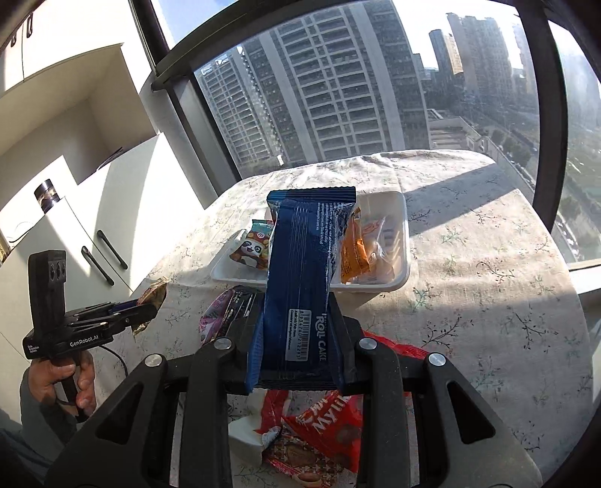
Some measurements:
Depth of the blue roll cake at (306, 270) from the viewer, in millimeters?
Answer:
Depth: 110 mm.
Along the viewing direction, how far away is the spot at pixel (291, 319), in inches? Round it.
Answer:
The spot at pixel (291, 319) sits about 4 in away.
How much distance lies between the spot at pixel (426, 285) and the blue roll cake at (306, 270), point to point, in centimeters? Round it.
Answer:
approx 19 cm
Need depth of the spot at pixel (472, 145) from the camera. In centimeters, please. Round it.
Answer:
The spot at pixel (472, 145) sits about 47 cm away.
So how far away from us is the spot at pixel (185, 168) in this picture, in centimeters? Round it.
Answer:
70 cm from the camera.
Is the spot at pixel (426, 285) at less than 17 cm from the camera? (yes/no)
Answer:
No
